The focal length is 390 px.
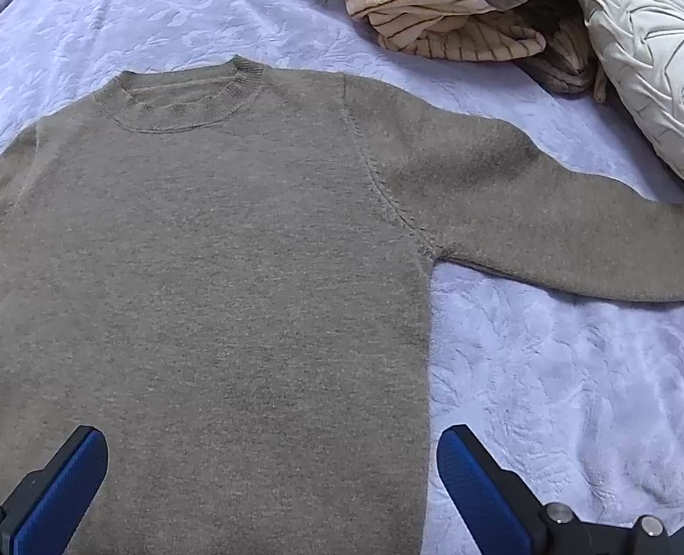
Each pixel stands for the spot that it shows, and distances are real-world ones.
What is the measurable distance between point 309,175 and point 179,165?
11.5 cm

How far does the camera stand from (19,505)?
2.11 inches

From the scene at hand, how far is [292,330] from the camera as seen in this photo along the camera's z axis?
0.883 feet

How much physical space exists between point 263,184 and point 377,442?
0.22m

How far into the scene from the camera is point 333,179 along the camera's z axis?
32.3cm

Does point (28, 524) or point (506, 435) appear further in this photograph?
point (506, 435)

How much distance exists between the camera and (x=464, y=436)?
0.341 ft

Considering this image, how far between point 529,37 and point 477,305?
322 mm

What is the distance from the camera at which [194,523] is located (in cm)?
21.1

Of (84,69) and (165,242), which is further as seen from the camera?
(84,69)

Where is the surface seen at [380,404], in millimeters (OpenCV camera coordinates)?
(28, 85, 255)

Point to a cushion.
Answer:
[681,62]

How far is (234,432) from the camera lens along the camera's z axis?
242 millimetres

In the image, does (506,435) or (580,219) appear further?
(580,219)

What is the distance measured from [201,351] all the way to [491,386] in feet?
0.69

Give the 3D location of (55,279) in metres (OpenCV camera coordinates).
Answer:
(-0.243, -0.004, 0.270)

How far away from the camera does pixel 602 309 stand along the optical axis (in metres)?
0.29

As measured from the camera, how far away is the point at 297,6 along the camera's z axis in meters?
0.40
